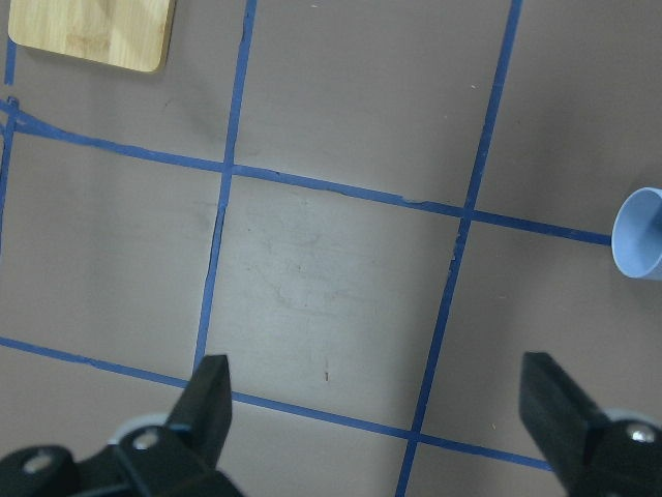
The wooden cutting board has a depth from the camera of 19 in.
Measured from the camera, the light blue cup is 18 in away.
